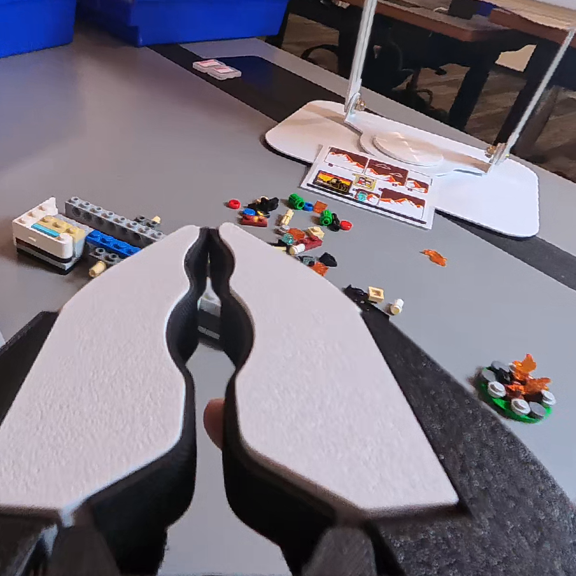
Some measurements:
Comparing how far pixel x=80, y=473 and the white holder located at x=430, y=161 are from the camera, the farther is the white holder located at x=430, y=161.
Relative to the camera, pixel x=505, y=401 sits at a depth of 26.2 centimetres.
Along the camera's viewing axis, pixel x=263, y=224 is 33.3 centimetres out.
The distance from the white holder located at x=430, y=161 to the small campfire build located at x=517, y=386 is 25.4 centimetres.
